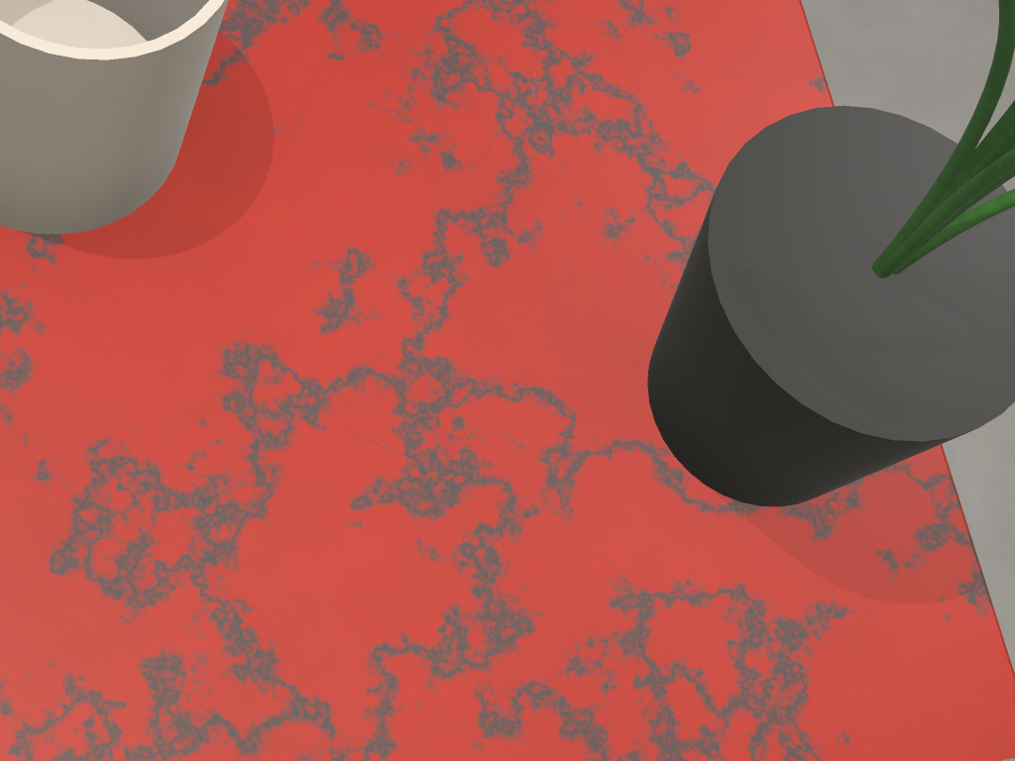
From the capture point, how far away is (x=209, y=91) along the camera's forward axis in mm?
649

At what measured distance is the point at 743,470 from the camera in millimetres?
619

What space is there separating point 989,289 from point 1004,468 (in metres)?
0.907

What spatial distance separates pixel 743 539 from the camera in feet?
2.100

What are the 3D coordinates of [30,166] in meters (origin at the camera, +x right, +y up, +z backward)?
(-0.121, 0.054, -0.584)

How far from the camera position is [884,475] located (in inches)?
26.04

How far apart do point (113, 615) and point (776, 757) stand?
0.589 ft

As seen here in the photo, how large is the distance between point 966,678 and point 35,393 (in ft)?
0.874

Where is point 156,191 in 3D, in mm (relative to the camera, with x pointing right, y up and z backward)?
(-96, 52, -631)

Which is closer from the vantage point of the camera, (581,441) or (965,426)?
(965,426)

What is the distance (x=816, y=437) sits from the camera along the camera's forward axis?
577mm

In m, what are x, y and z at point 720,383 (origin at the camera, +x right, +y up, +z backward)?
(0.054, -0.001, -0.590)

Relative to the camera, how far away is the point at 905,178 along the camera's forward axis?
59.8cm

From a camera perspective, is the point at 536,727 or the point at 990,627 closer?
the point at 536,727

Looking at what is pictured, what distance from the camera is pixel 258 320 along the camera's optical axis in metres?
0.625

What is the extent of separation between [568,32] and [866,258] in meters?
0.149

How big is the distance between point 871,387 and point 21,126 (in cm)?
21.9

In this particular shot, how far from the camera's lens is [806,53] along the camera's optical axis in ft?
2.343

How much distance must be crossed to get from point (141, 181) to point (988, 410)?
22.8 cm

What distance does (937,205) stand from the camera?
21.63 inches

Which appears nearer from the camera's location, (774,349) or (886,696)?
(774,349)
